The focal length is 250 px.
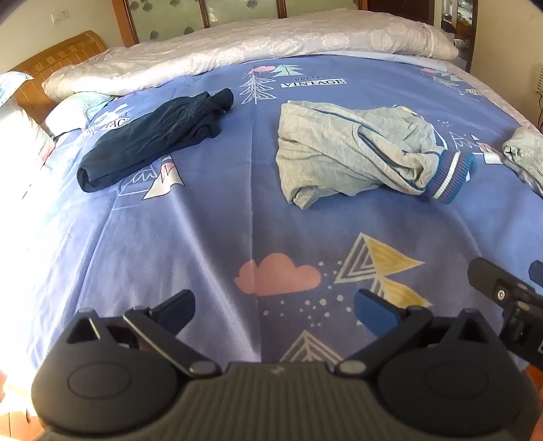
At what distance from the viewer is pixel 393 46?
673 millimetres

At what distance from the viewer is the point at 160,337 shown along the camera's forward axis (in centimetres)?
7.2

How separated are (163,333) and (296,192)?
0.740ft

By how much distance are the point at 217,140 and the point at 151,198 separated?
6.01 inches

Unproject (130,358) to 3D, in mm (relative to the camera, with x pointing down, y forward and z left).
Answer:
(36, 57, 42)

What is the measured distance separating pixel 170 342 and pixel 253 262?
0.172 m

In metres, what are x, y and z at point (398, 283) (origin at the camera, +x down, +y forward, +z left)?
(0.046, 0.209, -0.111)

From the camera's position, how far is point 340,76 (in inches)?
22.07

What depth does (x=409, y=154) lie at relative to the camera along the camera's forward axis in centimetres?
23.4

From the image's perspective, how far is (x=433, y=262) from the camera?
0.218 metres

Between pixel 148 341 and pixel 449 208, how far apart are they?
1.061 ft

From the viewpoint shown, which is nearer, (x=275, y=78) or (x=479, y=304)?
(x=479, y=304)

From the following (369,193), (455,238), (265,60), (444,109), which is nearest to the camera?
(455,238)

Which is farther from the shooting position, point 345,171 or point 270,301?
point 345,171

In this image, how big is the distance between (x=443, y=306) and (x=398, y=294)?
0.048 metres

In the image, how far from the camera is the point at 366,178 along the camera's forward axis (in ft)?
0.899

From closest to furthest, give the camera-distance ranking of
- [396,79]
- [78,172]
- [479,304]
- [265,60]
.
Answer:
[479,304], [78,172], [396,79], [265,60]

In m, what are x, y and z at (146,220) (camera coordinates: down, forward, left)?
(-0.016, 0.303, 0.173)

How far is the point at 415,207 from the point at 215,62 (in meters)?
0.804

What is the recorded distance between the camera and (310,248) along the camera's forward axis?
0.247 metres

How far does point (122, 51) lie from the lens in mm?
1024

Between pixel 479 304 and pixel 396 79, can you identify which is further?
pixel 396 79

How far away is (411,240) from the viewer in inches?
9.39
